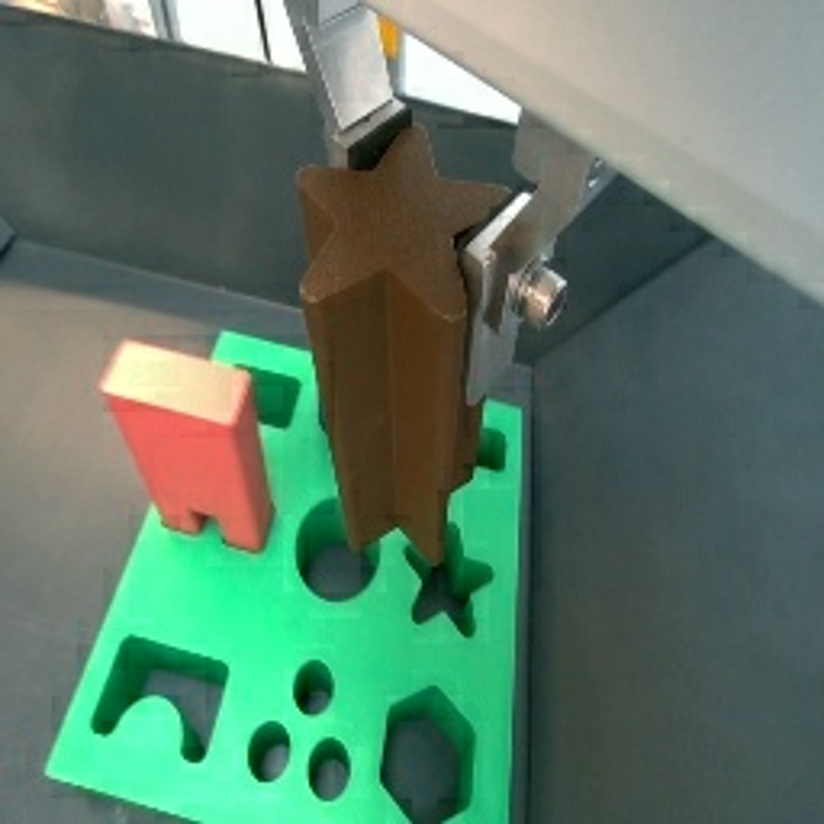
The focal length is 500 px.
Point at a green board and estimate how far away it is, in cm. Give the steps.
Location: (310, 687)
Opposite edges: (133, 555), (513, 656)
Size in the image = sqrt((513 - 133)^2 + (656 - 555)^2) = 393 px
Physical size ≈ 22.8 cm
Depth = focal length * physical size / size in the image = 500 * 22.8 / 393 = 29.0 cm
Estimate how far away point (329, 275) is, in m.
0.113
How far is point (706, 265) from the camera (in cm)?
36.3
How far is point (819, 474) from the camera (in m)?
0.260
